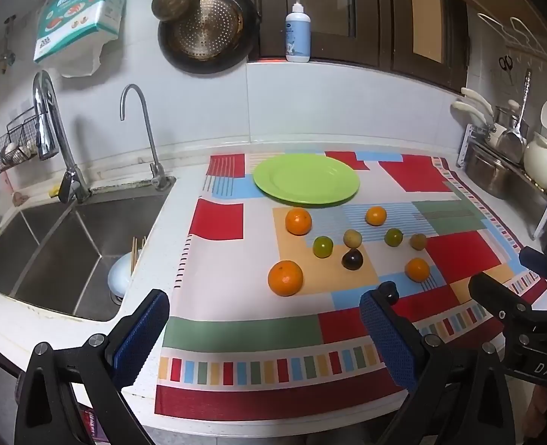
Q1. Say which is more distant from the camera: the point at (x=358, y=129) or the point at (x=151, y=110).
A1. The point at (x=358, y=129)

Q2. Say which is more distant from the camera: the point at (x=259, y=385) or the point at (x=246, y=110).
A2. The point at (x=246, y=110)

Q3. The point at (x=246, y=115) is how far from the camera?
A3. 517 mm

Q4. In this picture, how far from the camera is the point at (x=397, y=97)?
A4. 499 mm

